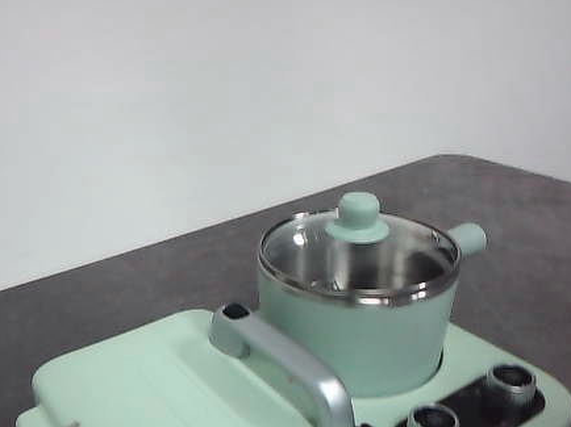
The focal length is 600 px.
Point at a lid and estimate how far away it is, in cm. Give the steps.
Location: (353, 255)
Endpoints: (271, 228), (456, 271)
Size in pixels = sqrt((456 - 271)^2 + (271 - 228)^2) = 190 px
True size ≈ 15.3 cm
Distance = focal length * true size / size in pixels = 600 * 15.3 / 190 = 48.3 cm
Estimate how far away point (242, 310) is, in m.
0.44
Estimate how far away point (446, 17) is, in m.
1.00
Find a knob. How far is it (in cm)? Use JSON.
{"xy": [432, 423], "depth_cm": 40.2}
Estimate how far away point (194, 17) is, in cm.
76.4
